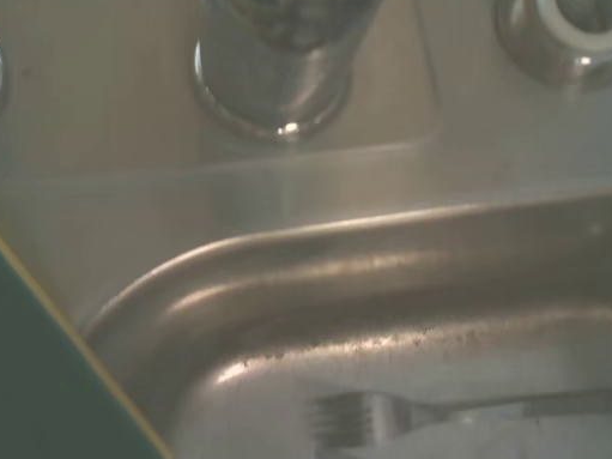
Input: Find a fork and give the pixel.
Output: [446, 412]
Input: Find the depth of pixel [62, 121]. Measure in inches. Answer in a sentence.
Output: The distance from the camera to pixel [62, 121] comes out to 16.9 inches.
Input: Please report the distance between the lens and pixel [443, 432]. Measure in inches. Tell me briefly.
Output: Measured from the camera, pixel [443, 432] is 17.1 inches away.
